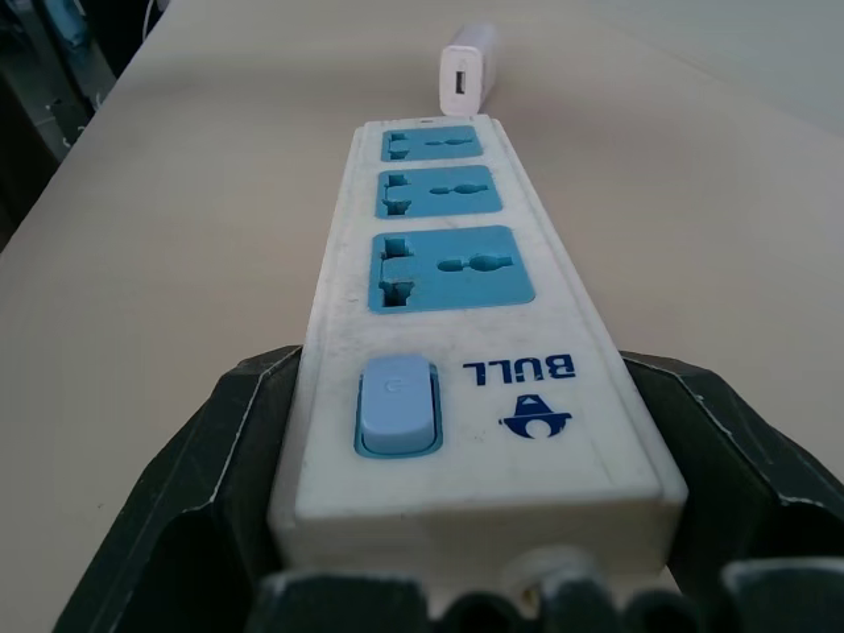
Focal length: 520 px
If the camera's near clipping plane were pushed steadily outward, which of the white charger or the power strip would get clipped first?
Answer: the power strip
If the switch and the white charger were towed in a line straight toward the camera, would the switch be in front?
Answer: yes
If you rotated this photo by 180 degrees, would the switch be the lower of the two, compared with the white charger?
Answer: no
